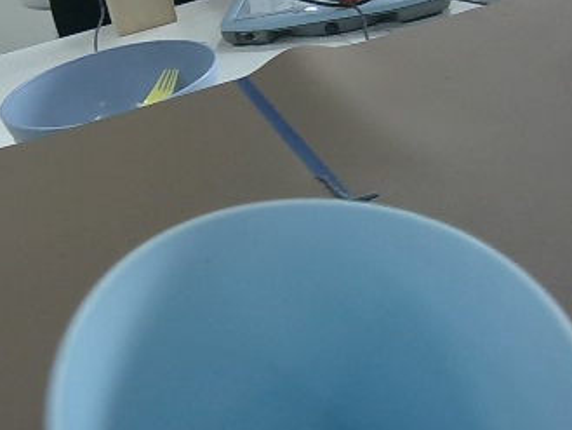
From where the camera is, is the point at column 46, row 383 the more distant one compared to the point at column 437, row 84?

nope

Using depth, how far is the point at column 153, row 180 from the point at column 454, row 82 (mm)? A rough figure will do. Spell it out.

two hundred twelve millimetres

distance from camera to the point at column 454, row 82 (mm)? A rough figure will do. Spell it out.

five hundred forty-six millimetres

What's the distance from my viewpoint to the point at column 512, row 21 (mm)? A rough figure will do. Spell it out.

six hundred twenty-six millimetres

How far does the point at column 126, row 197 sit from the point at column 512, row 21 (mm)? A rough figure will do. Spell it out.

three hundred thirty-five millimetres

what is distance of the point at column 126, row 197 to the camera
Use mm. A rough figure will do. Spell it out.

four hundred ninety-one millimetres

Report the depth value at the point at column 153, row 180. Use mm. A rough figure will do. Spell it out.

five hundred five millimetres

Find the distance between the point at column 529, row 242 and the camera. Use mm. A rough figure will do. Spell it out.

three hundred seventy-seven millimetres

